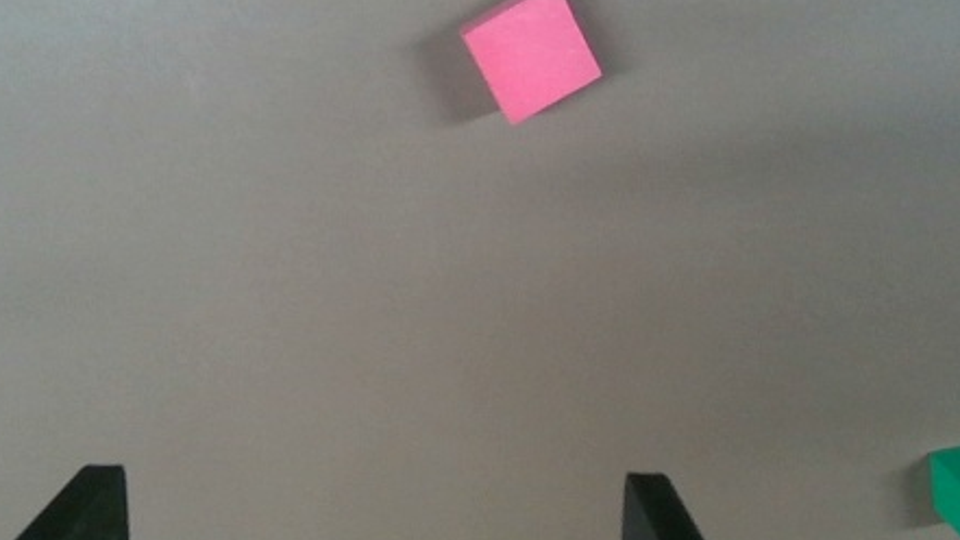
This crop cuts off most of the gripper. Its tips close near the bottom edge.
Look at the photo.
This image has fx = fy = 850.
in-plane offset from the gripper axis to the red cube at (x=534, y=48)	Right by 6.9 cm / up by 12.0 cm
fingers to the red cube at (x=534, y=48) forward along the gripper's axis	32.4 cm
